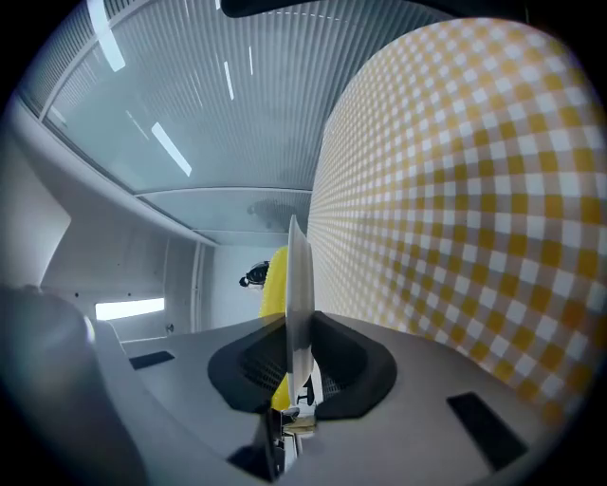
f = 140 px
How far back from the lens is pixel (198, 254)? about 100.6 in
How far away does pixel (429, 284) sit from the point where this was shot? about 3.5 in
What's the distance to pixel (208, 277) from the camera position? about 110.1 in
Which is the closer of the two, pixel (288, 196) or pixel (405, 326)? pixel (405, 326)
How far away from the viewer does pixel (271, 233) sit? about 81.4 in
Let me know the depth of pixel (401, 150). about 4.6 in
